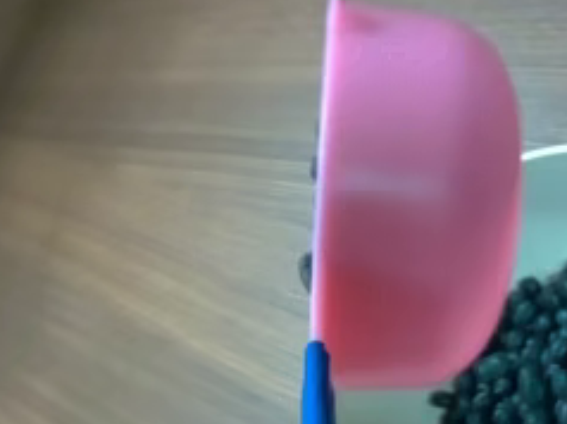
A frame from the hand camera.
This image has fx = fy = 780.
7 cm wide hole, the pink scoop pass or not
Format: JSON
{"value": true}

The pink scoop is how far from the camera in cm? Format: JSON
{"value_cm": 11.6}

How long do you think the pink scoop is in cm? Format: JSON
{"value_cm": 6.2}

